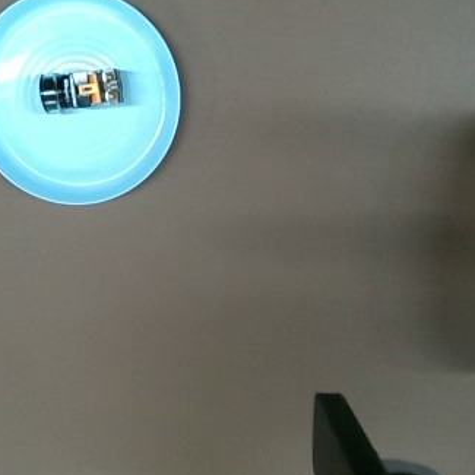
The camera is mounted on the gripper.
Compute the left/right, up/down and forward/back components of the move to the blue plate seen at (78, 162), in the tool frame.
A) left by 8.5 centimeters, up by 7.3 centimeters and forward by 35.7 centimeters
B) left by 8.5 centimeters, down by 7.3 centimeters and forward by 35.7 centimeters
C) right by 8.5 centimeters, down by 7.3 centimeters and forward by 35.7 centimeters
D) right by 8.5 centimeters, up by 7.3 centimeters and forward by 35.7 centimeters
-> A
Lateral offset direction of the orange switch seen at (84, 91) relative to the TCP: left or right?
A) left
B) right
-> A
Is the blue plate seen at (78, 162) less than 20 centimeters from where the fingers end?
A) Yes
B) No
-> B
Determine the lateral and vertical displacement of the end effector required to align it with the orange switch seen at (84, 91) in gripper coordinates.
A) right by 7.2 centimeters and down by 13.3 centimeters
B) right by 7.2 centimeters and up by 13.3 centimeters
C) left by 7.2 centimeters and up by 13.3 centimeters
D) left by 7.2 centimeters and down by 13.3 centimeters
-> C
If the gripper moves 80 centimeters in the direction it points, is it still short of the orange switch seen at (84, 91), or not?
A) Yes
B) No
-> B
